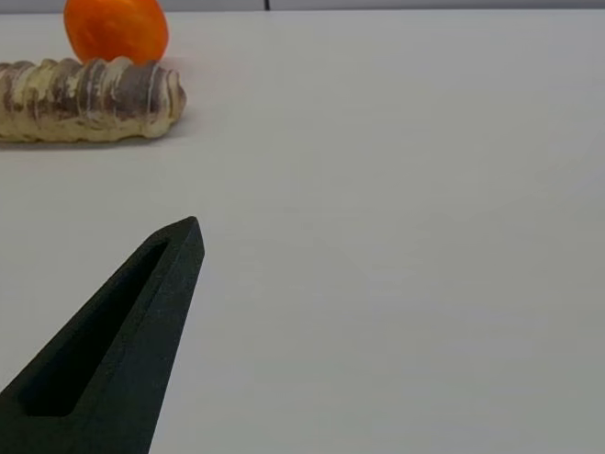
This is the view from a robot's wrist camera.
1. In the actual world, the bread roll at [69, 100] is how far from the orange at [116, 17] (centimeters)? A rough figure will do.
9
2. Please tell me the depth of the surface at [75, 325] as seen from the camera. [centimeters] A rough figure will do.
10
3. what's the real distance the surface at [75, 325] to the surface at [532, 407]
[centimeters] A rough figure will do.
21
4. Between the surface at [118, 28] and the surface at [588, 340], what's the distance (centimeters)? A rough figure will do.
41
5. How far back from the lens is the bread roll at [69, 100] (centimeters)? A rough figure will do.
43
